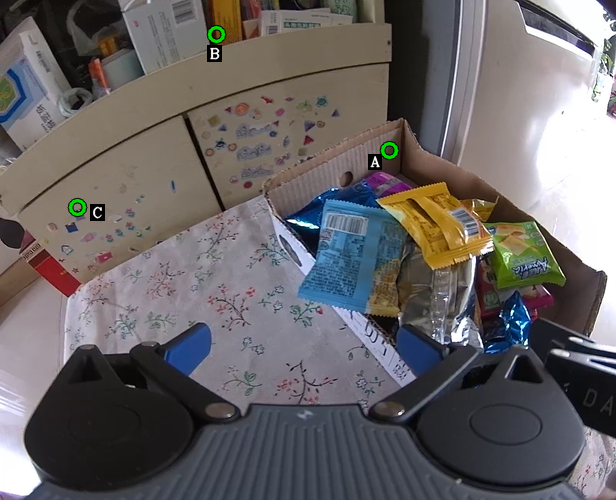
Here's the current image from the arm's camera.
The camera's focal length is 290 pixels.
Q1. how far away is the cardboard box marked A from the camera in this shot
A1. Maybe 12.9 inches.

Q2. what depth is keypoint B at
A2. Somewhere near 9.2 inches.

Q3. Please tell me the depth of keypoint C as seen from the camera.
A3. I'd estimate 10.8 inches.

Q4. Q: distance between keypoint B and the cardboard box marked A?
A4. It's about 9.8 inches.

